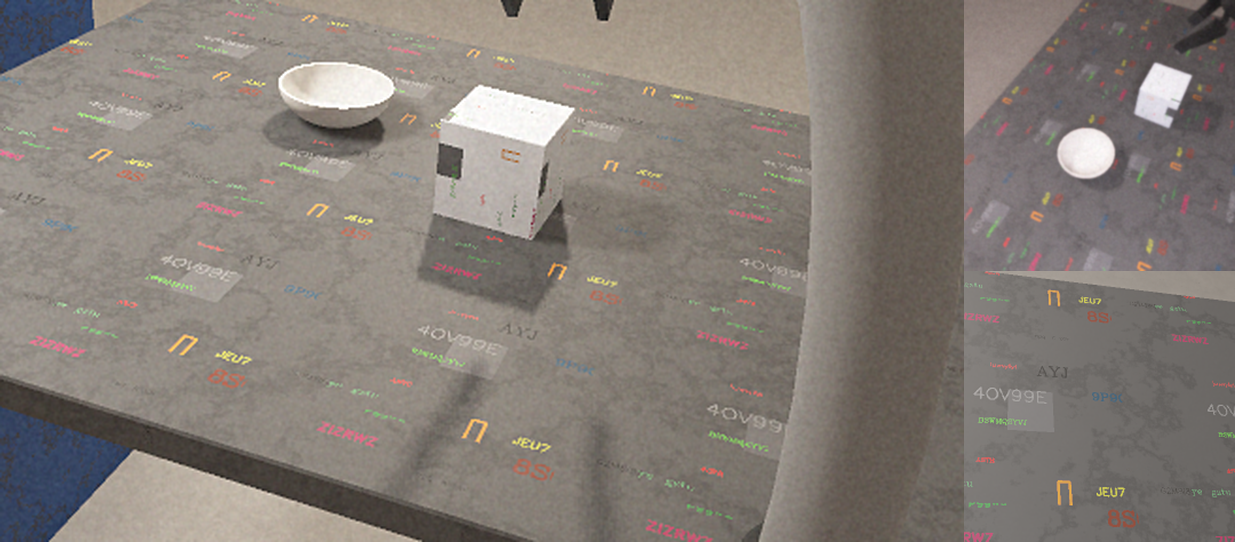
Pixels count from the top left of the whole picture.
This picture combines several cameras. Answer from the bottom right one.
The spot at pixel (1047, 280) and the spot at pixel (998, 381): which is further from the camera?
[1] the spot at pixel (998, 381)
[2] the spot at pixel (1047, 280)
-> 2
The spot at pixel (1207, 446) and the spot at pixel (1213, 316): which is further from the camera?
[1] the spot at pixel (1207, 446)
[2] the spot at pixel (1213, 316)
-> 2
What's the distance from my viewpoint to the spot at pixel (1168, 392)?
[1] 66.5 centimeters
[2] 45.1 centimeters
-> 2
Between the spot at pixel (1047, 280) and the spot at pixel (998, 381), how far is it?
[1] 67.8 centimeters
[2] 14.8 centimeters
[3] 31.7 centimeters
-> 2
